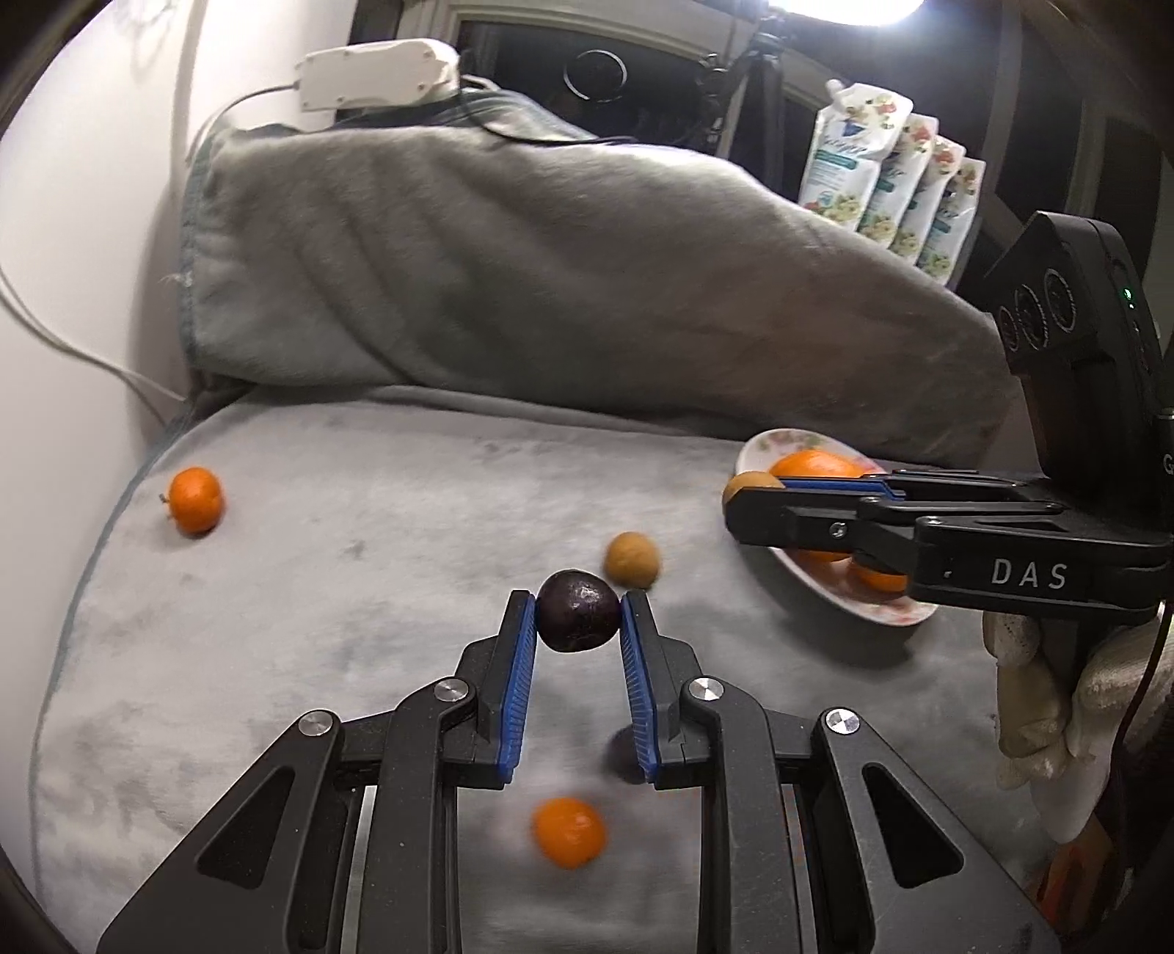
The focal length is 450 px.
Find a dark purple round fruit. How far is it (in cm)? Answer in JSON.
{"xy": [577, 604], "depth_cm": 11.4}
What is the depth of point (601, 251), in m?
0.244
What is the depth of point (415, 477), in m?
0.256
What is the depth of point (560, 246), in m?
0.241
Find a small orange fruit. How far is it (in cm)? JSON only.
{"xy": [569, 829], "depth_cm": 12.2}
